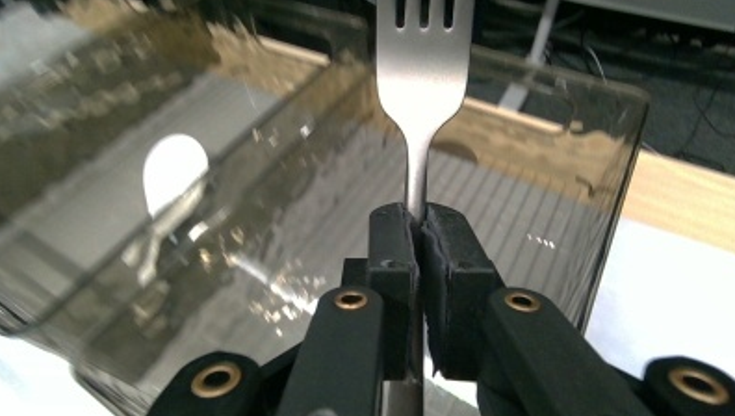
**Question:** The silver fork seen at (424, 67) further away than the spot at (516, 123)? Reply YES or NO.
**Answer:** NO.

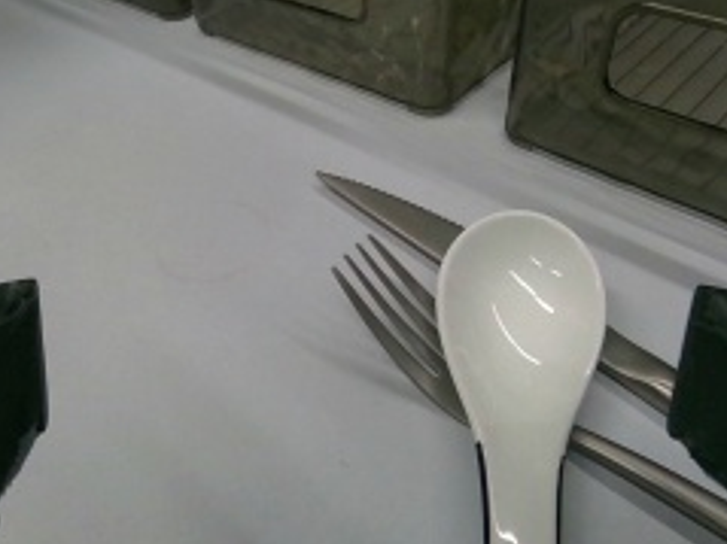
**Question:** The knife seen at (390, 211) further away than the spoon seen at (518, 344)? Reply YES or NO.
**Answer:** YES.

